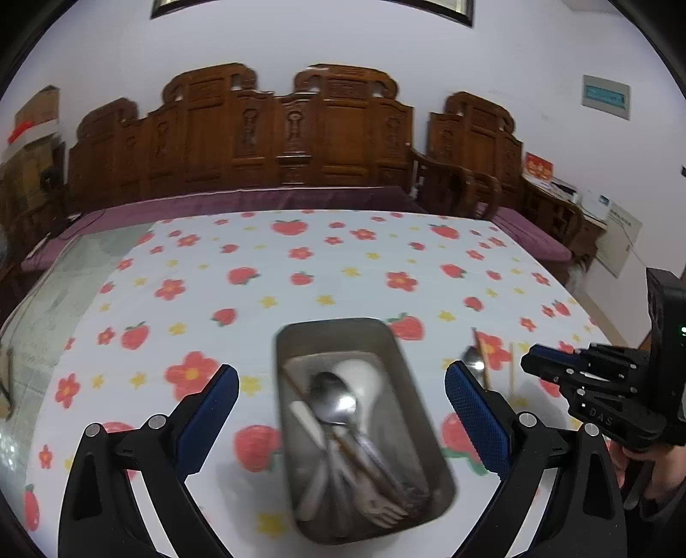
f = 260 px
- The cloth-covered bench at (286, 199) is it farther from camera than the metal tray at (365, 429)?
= yes
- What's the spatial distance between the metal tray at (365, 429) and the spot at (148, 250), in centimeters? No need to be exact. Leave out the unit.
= 55
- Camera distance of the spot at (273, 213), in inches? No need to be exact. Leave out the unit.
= 24
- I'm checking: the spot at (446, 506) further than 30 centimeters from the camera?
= no
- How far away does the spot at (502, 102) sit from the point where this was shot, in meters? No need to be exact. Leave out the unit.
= 1.07
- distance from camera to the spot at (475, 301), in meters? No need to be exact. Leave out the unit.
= 0.41
